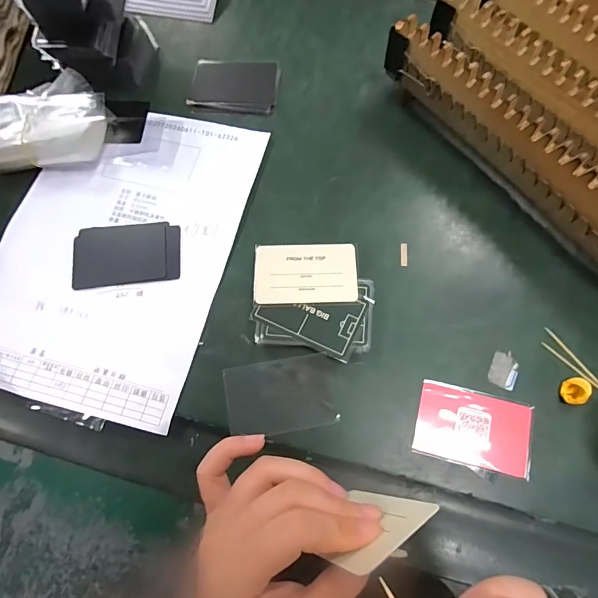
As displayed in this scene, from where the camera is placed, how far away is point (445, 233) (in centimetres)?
35.5

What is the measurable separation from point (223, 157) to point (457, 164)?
22.6 centimetres

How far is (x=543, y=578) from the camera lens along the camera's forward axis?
0.27m

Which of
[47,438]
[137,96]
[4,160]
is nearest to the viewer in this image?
[47,438]

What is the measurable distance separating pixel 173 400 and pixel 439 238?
0.881ft

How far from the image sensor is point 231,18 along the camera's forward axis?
45.8 cm

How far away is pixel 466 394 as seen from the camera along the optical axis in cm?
30.8

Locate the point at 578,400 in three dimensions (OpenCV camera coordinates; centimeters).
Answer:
(21.6, 7.9, 29.2)

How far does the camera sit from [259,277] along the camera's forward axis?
1.081 feet

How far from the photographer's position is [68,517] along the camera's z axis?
3.282 feet

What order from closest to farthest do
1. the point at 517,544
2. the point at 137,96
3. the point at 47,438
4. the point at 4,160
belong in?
1. the point at 517,544
2. the point at 47,438
3. the point at 4,160
4. the point at 137,96

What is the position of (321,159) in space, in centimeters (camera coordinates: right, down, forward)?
(2.2, -13.4, 38.5)

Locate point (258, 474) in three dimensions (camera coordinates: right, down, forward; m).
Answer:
(-0.021, 0.094, 0.207)

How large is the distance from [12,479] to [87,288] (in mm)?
1000

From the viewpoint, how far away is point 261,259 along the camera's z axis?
1.103ft

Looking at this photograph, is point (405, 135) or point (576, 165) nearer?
point (576, 165)

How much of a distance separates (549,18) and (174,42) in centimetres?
37.1

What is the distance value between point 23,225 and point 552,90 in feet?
1.59

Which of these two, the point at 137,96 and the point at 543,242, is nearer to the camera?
the point at 543,242

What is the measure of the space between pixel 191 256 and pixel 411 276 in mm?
197

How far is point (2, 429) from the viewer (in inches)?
13.11

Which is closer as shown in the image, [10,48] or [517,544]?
[517,544]

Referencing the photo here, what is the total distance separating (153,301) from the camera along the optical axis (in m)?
0.35
